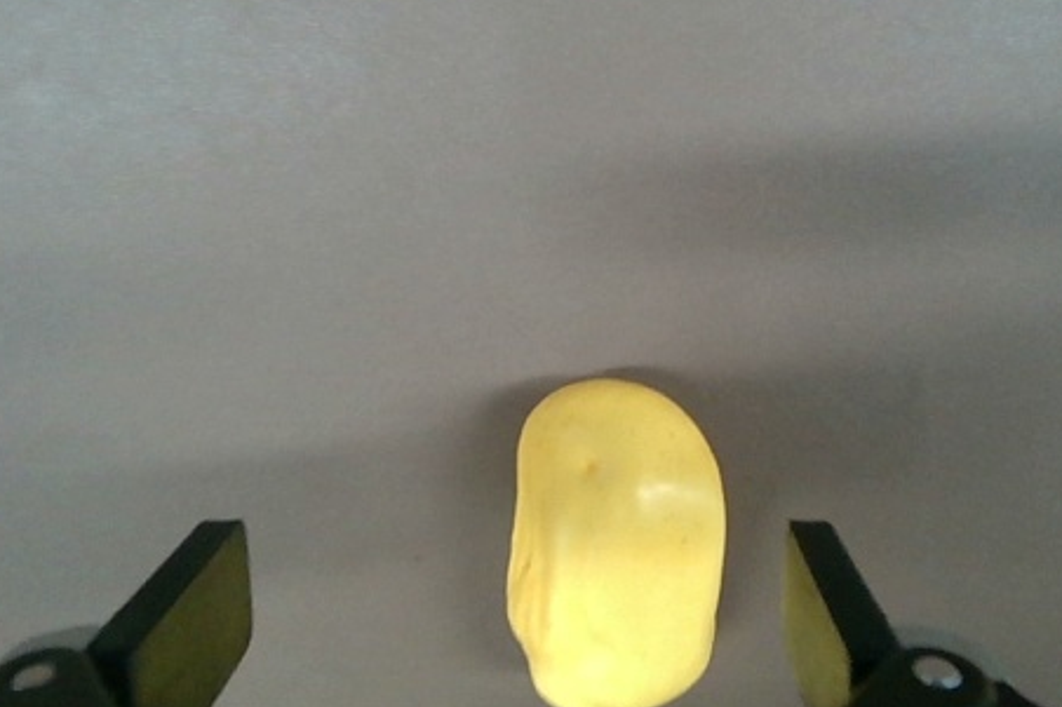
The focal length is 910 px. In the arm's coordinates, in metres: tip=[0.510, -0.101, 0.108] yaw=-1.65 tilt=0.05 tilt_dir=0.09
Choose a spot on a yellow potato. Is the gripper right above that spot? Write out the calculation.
Yellow potato: at (619, 532)
Spot straight below the gripper: (539, 464)
Offset right in the image ≈ 0.020 m
Offset up in the image ≈ -0.014 m
Image right, in the arm's axes = (cos(yaw), sin(yaw)) = (cos(-1.65), sin(-1.65)) = (-0.079, -0.997)
Image up, in the arm's axes = (-sin(yaw), cos(yaw)) = (0.997, -0.079)
Move = offset right × image right + offset up × image up = 0.020 × (-0.079, -0.997) + (-0.014) × (0.997, -0.079) = (-0.016, -0.019) m
Target = tip + move = (0.510, -0.101) + (-0.016, -0.019) = (0.494, -0.120) m
Distance to move = √((-0.016)² + (-0.019)²) = 0.025 m
Lined up (within 0.02 m)? 0.025 ≥ 0.02, so no
